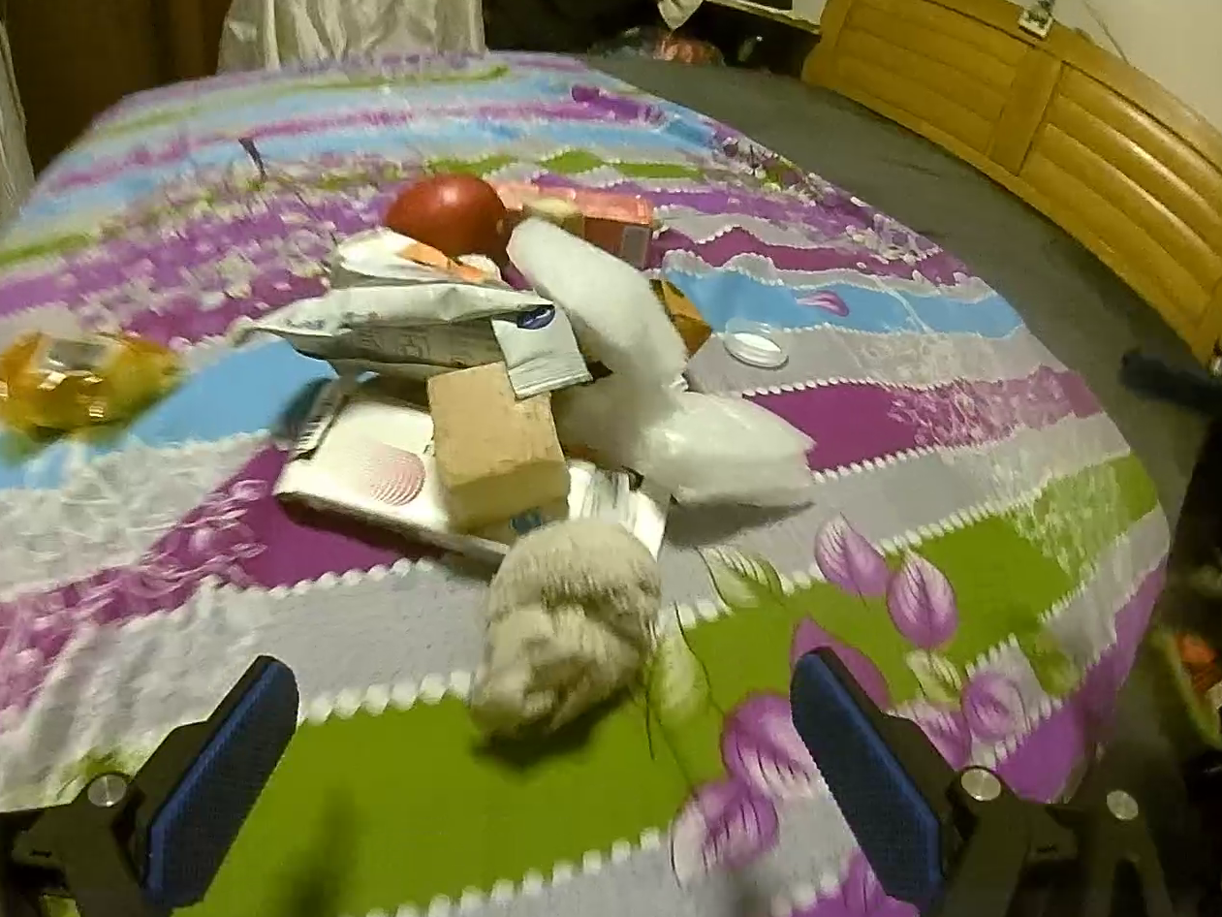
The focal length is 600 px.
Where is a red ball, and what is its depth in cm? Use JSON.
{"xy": [456, 213], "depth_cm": 27.9}
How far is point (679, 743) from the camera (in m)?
0.159
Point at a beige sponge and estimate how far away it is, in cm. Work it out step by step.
Location: (500, 463)
Opposite edges: (480, 366), (511, 516)
Size in the image = sqrt((511 - 480)**2 + (516 - 366)**2) = 153 px
Physical size ~ 4.7 cm
Distance = focal length * physical size / size in the image = 600 * 4.7 / 153 = 18.4 cm
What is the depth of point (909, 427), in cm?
28.8
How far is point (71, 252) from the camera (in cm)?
31.9
